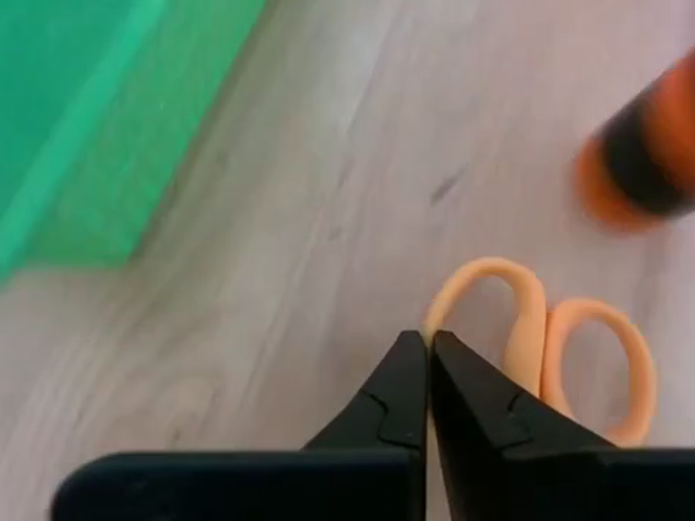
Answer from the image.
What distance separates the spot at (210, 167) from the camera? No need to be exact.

~0.13 m

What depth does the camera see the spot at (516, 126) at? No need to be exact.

~0.14 m

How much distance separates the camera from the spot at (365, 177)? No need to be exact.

~0.14 m

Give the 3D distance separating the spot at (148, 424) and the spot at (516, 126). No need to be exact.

~0.13 m

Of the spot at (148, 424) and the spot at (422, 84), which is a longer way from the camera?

the spot at (422, 84)

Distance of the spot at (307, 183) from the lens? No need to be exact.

~0.13 m

